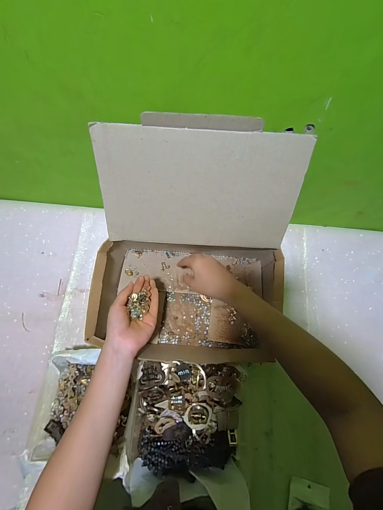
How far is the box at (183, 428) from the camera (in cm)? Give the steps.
Opposite edges: (127, 420), (238, 420)
True size ≈ 19.8 cm
Size in the image = 238 - 127 = 111 px
Focal length ≈ 230 px
Distance from the camera = focal length · true size / size in the image = 230 · 19.8 / 111 = 41.0 cm
